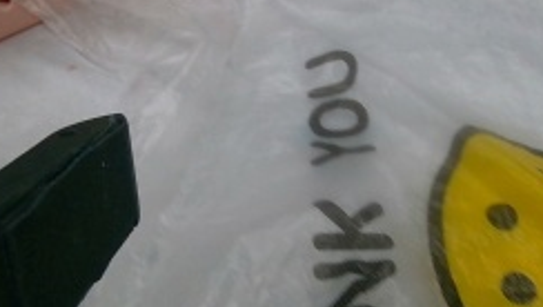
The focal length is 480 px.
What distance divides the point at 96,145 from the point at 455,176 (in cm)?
14.9

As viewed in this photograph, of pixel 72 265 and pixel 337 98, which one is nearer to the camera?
pixel 72 265

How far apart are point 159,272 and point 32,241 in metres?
0.123

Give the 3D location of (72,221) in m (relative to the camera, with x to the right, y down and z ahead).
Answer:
(-0.029, 0.010, 0.077)

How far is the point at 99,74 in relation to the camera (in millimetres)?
269

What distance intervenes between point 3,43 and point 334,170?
0.214 m

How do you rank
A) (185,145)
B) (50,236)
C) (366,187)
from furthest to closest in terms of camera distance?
(185,145) > (366,187) > (50,236)

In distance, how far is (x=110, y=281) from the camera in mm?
188

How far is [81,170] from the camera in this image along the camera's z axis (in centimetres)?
7.9

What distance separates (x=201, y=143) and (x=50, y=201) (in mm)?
155

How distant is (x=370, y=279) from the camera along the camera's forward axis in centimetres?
17.0

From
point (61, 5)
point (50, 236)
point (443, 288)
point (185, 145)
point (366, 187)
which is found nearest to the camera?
point (50, 236)

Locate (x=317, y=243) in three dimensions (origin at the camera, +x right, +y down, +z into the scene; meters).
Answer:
(0.017, 0.033, 0.182)

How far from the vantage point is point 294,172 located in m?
0.204

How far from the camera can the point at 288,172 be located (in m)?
0.205

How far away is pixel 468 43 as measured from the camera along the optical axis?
0.814ft

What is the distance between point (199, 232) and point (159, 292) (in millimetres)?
26

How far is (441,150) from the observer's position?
20.1 cm

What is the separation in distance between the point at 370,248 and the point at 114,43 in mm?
192

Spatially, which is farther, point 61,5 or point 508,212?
point 61,5

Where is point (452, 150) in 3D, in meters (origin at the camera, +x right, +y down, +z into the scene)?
(0.078, -0.001, 0.201)

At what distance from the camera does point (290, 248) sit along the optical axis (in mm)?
183

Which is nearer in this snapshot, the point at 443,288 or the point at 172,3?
the point at 443,288
